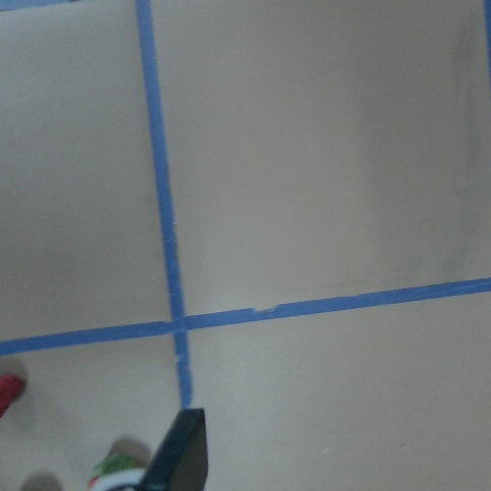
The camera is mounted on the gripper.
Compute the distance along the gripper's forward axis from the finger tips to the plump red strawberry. Approximately 0.151 meters.
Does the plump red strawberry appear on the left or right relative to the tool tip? The plump red strawberry? left.
